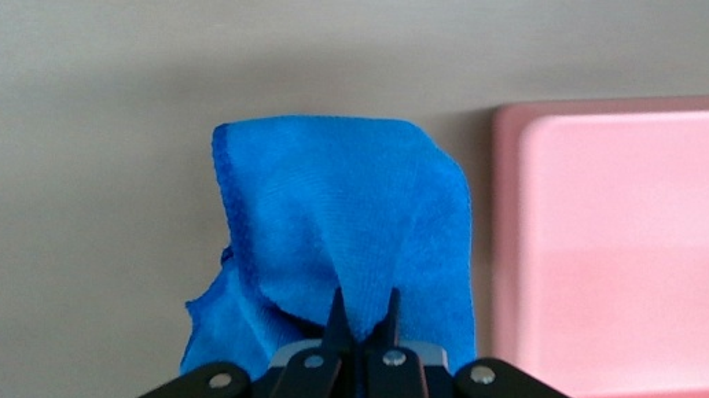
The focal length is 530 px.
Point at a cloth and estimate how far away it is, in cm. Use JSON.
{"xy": [353, 203], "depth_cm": 15.8}
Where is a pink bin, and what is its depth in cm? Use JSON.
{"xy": [665, 243], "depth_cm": 37.7}
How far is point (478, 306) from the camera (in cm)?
38.1
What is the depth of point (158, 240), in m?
0.361
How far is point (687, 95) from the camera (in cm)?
35.7
